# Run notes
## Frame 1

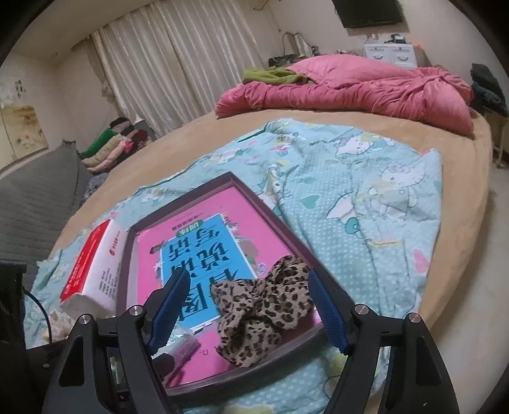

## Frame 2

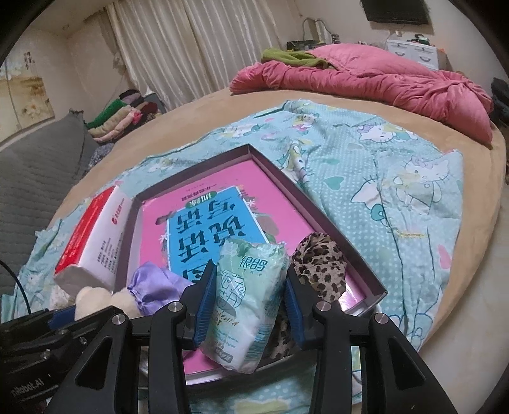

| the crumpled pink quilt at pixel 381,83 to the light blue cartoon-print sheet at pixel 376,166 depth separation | 15.3 centimeters. |
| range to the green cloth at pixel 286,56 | 74.1 centimeters. |
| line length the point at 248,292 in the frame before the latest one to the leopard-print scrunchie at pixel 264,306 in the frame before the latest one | 1.8 centimeters. |
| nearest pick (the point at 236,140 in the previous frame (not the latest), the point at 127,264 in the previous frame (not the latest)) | The point at 127,264 in the previous frame (not the latest). |
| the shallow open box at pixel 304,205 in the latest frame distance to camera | 20.2 centimeters. |
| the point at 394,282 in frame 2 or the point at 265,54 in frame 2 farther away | The point at 265,54 in frame 2. |
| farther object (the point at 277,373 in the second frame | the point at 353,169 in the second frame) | The point at 353,169 in the second frame. |
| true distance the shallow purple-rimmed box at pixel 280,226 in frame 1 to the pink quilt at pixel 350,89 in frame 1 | 55.2 centimeters. |
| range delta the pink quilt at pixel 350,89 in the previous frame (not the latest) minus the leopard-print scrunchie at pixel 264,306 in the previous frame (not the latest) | 32.1 centimeters. |
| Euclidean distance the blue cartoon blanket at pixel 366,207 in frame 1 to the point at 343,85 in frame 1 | 52.5 centimeters. |
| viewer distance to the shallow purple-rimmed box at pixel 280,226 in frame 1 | 21.7 centimeters. |
